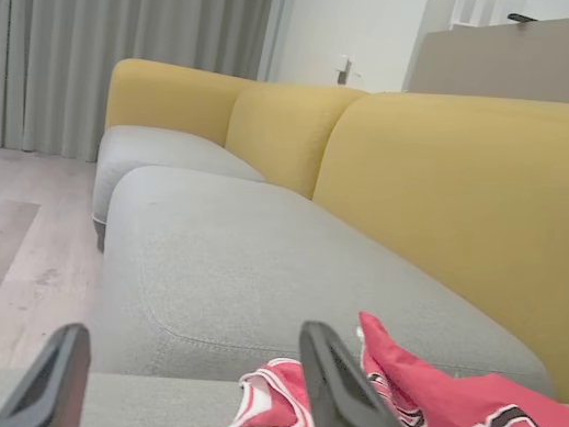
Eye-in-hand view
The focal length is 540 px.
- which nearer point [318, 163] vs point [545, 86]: point [545, 86]
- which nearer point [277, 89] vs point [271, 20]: point [277, 89]
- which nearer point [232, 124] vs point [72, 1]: point [232, 124]
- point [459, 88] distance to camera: 5.6 feet
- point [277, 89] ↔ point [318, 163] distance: 2.1 feet
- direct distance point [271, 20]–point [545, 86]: 8.2 feet
